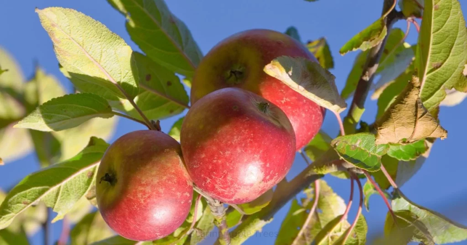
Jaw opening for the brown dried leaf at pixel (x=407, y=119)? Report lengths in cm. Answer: 2.8 centimeters.
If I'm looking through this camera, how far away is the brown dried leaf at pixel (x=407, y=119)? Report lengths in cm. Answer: 29.8 centimeters.
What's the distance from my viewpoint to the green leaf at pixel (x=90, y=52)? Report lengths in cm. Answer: 34.0 centimeters.
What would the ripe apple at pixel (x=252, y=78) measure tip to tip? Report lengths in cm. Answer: 7.5 centimeters.
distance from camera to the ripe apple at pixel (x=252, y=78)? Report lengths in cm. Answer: 34.3 centimeters.
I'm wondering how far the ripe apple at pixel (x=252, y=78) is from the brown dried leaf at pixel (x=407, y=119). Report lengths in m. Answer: 0.090 meters.
